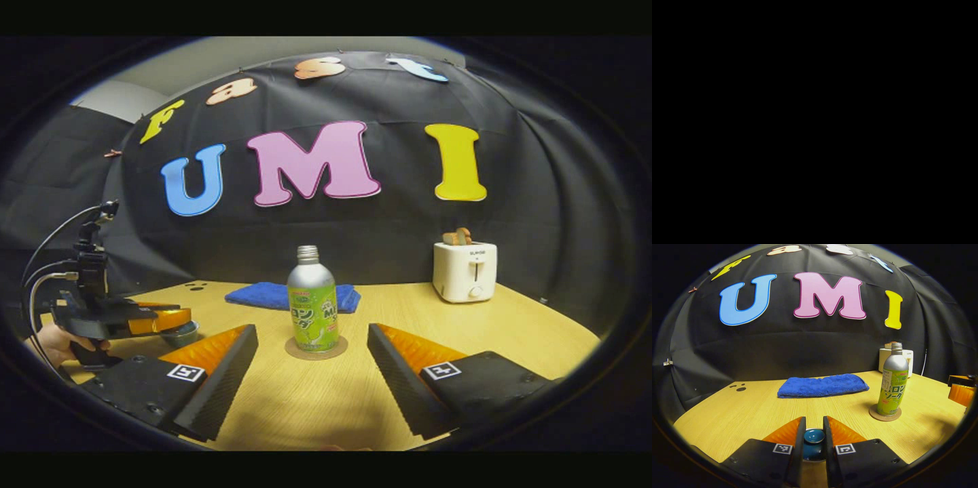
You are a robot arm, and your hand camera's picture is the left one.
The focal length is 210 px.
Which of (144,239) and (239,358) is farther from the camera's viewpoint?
(144,239)

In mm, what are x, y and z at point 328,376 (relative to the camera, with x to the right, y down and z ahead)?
(6, 184, 202)

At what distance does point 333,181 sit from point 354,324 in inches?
16.30

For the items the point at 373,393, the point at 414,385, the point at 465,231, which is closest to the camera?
the point at 414,385

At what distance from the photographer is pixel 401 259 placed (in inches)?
22.74

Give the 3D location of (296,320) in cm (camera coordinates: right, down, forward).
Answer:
(-3.9, 11.7, 26.0)

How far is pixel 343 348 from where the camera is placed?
0.272 m

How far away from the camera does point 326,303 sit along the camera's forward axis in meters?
0.259

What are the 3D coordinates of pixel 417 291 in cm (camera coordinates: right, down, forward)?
(25.7, 14.5, 51.6)

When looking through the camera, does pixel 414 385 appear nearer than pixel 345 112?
Yes

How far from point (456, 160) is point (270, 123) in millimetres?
586

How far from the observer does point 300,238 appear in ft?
1.970

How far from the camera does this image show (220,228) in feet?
2.044

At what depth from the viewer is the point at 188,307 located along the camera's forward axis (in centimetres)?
42.6

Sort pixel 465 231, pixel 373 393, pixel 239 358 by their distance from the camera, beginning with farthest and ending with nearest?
pixel 465 231, pixel 373 393, pixel 239 358

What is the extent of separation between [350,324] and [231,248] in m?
0.481

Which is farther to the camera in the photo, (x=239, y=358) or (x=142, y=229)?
(x=142, y=229)

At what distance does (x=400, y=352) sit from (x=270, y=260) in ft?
1.891

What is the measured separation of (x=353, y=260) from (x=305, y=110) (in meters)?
0.559

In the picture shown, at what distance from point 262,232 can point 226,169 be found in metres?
0.279

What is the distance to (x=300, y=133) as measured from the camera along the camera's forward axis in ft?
1.713

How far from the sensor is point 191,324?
242mm

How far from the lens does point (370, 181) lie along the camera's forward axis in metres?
0.533
